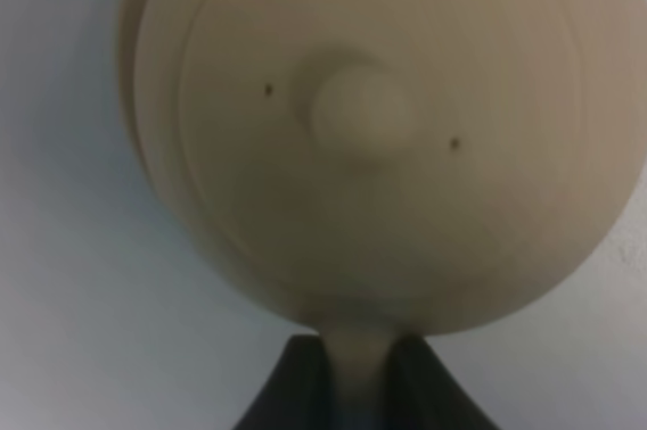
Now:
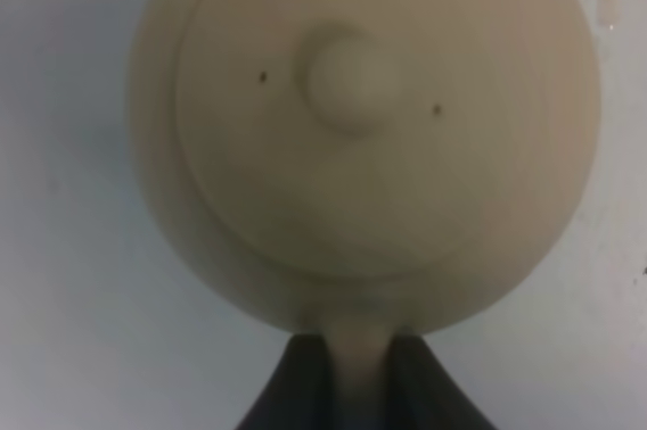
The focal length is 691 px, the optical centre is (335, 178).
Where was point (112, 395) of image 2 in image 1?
[52, 373]
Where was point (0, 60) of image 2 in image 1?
out of view
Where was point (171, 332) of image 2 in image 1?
[118, 299]
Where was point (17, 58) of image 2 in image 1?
out of view
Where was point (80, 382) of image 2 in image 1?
[13, 360]
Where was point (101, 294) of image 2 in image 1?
[30, 256]
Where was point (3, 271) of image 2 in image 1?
out of view
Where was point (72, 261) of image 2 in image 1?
out of view
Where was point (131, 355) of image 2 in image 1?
[72, 327]
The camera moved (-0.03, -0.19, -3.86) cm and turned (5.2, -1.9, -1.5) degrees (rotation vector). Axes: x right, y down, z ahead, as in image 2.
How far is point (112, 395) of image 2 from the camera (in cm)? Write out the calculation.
Match in image 1: (52, 373)
Lens distortion: small
With the camera's turn undone = (52, 373) rotated by (-5.2, 1.9, 1.5) degrees = (65, 432)
Disparity in x = 65 - 112 = -47 px
Pixels from centre = 65 - 335 = -270 px
Depth = (focal length · move right - pixels from centre · move ahead) / disparity = (691 · (-0.03) - (-270) · (-3.86)) / (-47) = (-20.73 - 1042.2) / (-47) = -1062.93 / (-47) = 22.6 cm
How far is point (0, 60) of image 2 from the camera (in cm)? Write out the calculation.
Match in image 1: out of view, so can't triangulate
Depth ≈ 21.1 cm
